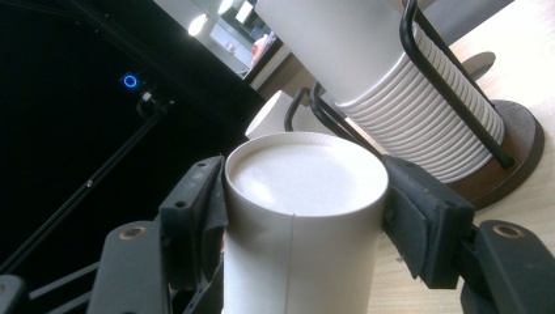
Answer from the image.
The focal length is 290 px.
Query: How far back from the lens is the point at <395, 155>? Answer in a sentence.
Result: It's about 0.216 metres away.
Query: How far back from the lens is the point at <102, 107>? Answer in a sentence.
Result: It's about 1.296 metres away.
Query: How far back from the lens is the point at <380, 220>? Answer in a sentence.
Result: It's about 0.087 metres away.
